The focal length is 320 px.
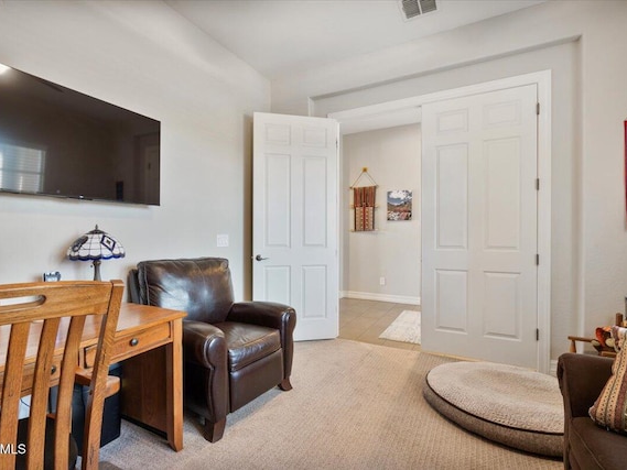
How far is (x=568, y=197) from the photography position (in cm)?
258

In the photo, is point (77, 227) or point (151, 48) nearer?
point (77, 227)

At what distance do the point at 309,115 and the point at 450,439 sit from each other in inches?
122

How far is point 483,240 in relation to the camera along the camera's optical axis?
2836mm

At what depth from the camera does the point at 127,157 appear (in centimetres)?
209

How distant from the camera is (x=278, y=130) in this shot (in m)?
3.24

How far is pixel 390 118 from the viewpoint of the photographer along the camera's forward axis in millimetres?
4386

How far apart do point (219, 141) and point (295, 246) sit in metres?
1.24

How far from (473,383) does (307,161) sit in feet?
7.68

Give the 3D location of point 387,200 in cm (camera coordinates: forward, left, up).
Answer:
(524, -117, 55)

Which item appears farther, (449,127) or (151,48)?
(449,127)

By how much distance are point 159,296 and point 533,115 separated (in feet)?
10.2

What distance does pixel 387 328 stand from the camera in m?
3.79

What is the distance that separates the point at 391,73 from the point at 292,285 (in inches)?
89.4

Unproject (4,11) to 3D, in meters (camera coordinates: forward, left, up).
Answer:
(1.58, 1.58, 1.15)

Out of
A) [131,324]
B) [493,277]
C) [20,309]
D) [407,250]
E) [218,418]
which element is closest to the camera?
[20,309]

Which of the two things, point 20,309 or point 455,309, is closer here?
point 20,309

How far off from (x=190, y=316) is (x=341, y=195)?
383 cm

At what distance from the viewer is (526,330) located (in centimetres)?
269

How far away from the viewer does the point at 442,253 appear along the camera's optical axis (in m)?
2.99

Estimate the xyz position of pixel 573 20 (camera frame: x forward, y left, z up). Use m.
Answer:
(2.51, -1.93, 1.60)

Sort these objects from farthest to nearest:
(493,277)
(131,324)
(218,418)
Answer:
(493,277) → (218,418) → (131,324)

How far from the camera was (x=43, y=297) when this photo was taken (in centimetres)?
73
